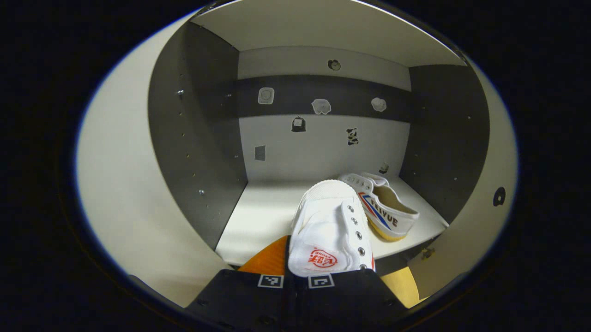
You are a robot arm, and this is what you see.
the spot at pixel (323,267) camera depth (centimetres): 8
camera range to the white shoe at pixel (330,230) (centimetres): 12
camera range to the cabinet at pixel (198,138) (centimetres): 18
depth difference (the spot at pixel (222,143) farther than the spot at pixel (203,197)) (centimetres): 7
